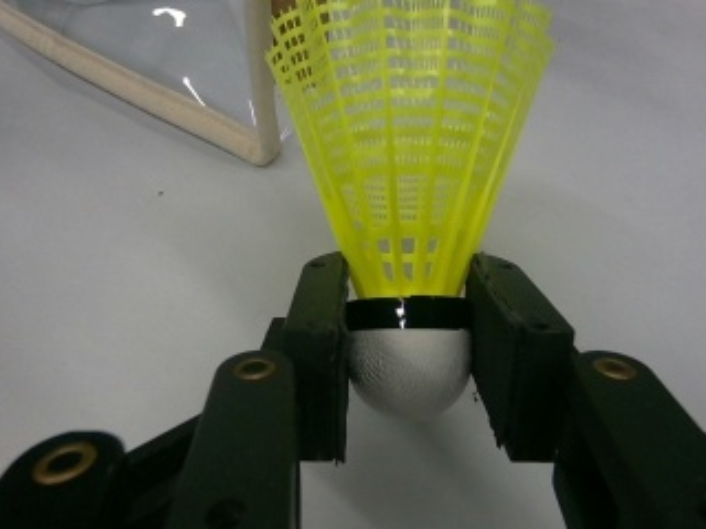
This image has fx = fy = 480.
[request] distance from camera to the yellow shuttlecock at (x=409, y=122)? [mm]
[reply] About 73mm.
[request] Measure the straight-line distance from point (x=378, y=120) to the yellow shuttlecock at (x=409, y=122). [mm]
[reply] About 5mm.
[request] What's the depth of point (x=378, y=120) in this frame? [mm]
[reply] About 74mm.
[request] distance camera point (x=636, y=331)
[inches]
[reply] About 5.2in.
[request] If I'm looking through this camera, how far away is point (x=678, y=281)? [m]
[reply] About 0.140m.
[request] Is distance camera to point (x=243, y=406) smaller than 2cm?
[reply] No.
